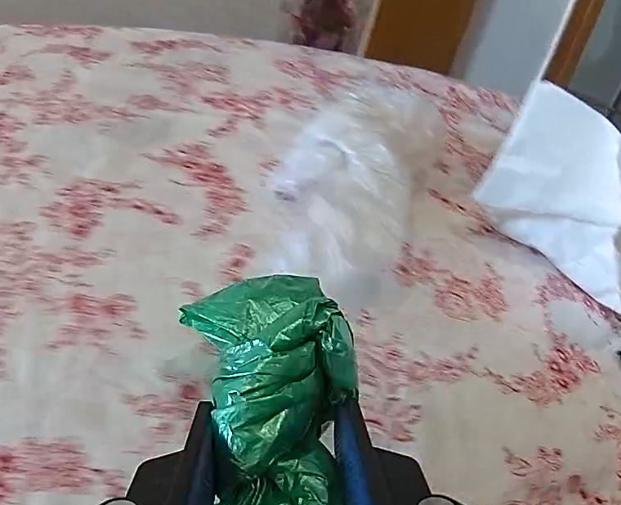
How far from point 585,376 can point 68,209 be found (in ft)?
0.816

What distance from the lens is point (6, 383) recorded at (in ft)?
0.459

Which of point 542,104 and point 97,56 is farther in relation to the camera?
point 97,56

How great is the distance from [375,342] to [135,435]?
0.097m

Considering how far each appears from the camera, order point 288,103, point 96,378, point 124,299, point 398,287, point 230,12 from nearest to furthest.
point 96,378, point 124,299, point 398,287, point 288,103, point 230,12

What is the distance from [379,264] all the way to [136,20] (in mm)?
725

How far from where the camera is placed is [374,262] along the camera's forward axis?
0.723 ft

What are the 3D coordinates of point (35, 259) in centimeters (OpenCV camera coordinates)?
(-11.0, 0.1, 18.0)

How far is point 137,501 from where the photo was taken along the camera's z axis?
75 millimetres

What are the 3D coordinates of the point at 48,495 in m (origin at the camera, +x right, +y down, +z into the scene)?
(-0.075, 0.069, 0.119)

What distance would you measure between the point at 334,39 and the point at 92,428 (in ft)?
1.515

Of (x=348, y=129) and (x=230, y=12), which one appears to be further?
(x=230, y=12)

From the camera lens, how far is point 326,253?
0.702 feet

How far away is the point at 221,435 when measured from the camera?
103 millimetres

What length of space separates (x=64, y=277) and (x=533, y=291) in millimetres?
219

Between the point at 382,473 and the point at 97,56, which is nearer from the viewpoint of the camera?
the point at 382,473

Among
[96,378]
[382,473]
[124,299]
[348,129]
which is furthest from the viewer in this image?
[348,129]

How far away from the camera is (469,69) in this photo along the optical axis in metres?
0.886

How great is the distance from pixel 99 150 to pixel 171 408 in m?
0.152

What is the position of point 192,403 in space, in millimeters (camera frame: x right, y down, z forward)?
(-38, 48, 155)

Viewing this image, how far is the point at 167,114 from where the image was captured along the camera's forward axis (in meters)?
0.279

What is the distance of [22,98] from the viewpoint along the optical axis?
0.266m

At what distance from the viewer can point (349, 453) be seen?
0.095m
